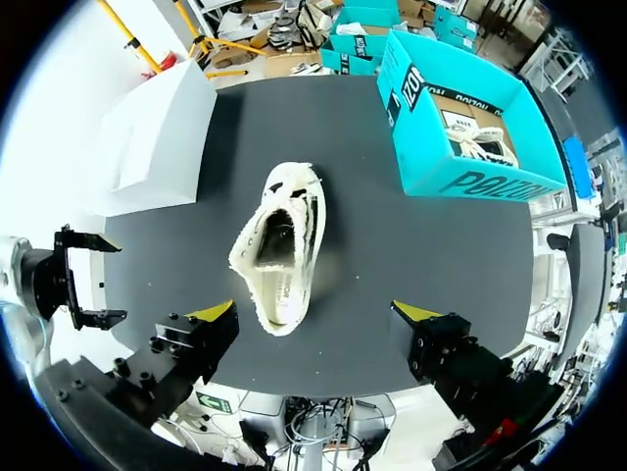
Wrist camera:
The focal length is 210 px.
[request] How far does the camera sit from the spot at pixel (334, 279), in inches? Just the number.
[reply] 12.8
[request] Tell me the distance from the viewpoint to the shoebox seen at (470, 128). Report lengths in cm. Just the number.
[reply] 24.5
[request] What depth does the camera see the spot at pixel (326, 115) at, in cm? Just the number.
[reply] 36.1
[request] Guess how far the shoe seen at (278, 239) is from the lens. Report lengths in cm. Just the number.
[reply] 27.1
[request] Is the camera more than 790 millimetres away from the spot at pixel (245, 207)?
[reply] No
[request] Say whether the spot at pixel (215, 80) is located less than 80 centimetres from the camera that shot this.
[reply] No
